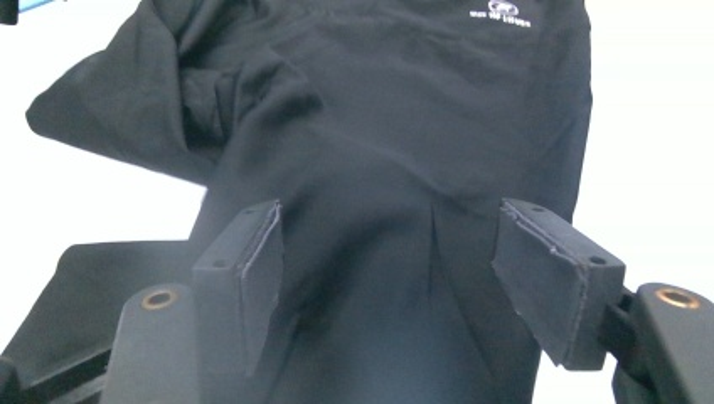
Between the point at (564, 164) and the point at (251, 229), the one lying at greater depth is the point at (564, 164).
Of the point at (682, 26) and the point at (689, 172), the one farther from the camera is the point at (682, 26).
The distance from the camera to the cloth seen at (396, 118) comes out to 0.212 m.
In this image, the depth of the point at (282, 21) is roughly 0.292 m.
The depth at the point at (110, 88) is 0.203 m.
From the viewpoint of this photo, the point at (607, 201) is 0.172 m away.
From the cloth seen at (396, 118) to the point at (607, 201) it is 0.114 m.
